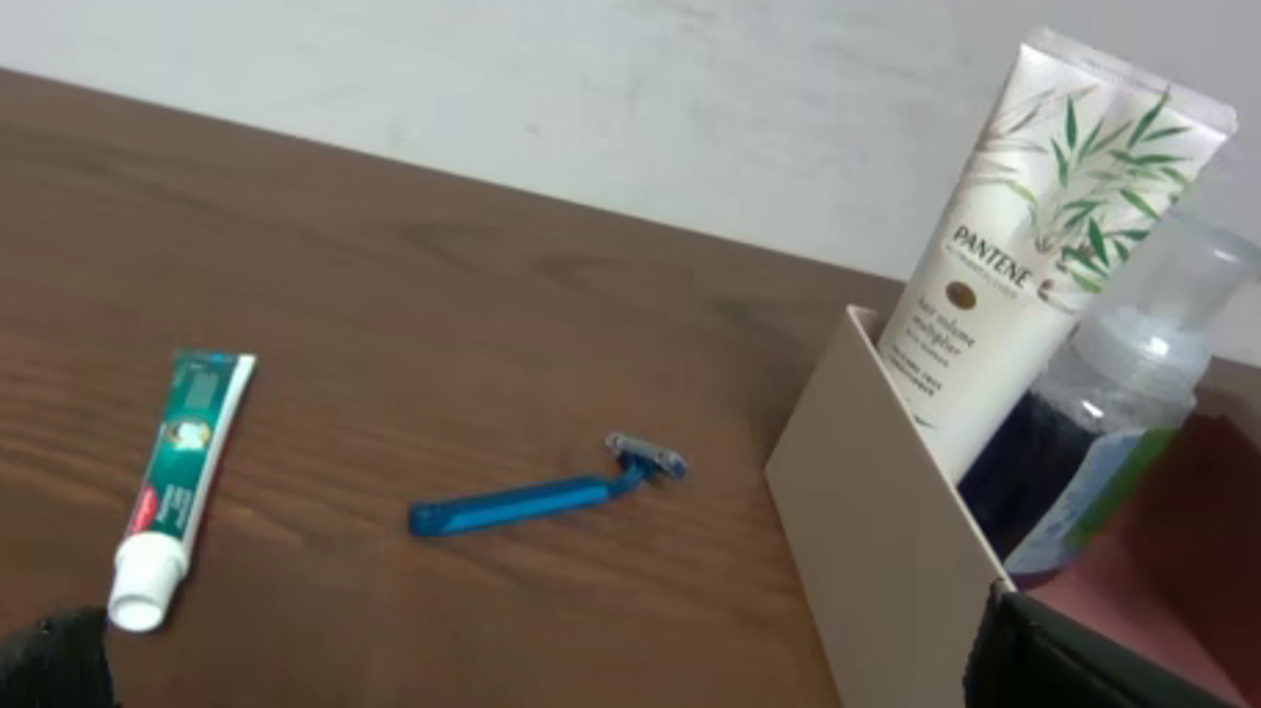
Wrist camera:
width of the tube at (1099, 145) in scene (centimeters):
5.6
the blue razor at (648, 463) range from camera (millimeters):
390
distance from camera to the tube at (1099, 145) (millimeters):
277
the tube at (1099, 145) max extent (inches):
5.0
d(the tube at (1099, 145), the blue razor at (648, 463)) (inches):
8.0
